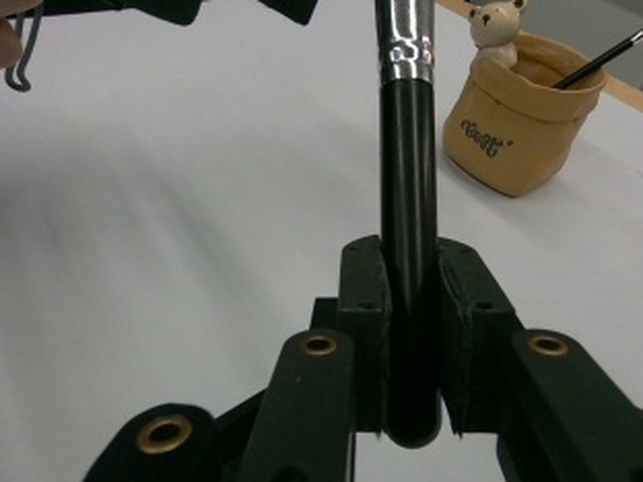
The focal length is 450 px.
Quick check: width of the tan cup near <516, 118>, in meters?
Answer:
Roughly 0.073 meters.
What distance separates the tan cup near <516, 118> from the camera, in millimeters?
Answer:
Roughly 260 millimeters.
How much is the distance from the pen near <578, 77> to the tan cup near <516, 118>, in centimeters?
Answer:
Close to 5.1 centimeters.
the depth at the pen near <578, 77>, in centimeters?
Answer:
I'd say 27.0 centimeters.
